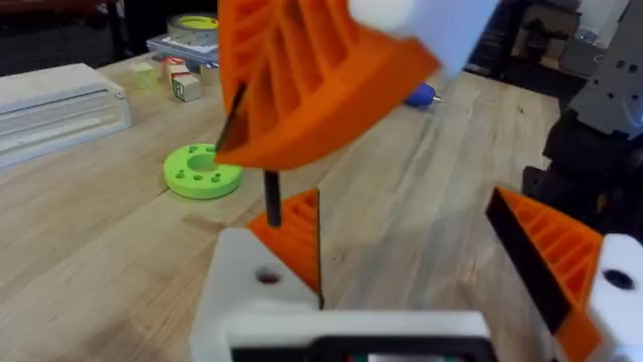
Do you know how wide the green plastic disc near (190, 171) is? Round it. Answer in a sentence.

The width of the green plastic disc near (190, 171) is 8cm.

